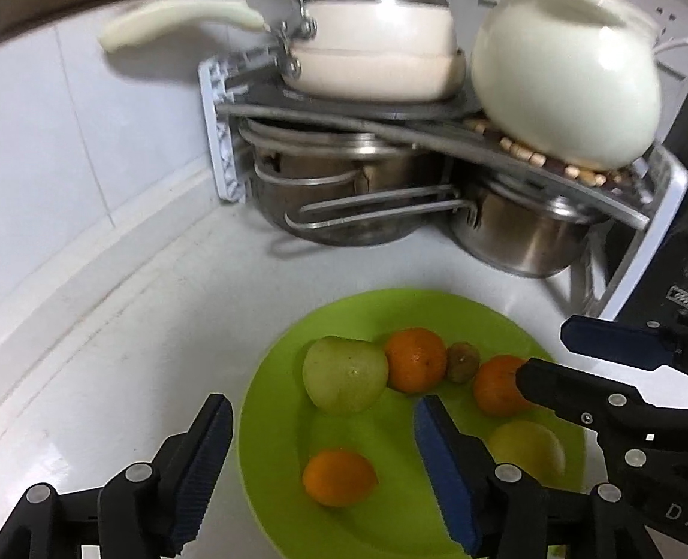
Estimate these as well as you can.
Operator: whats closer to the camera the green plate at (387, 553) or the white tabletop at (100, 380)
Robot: green plate
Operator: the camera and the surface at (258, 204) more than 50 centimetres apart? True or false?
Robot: false
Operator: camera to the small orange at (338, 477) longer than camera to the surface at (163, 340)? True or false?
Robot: false
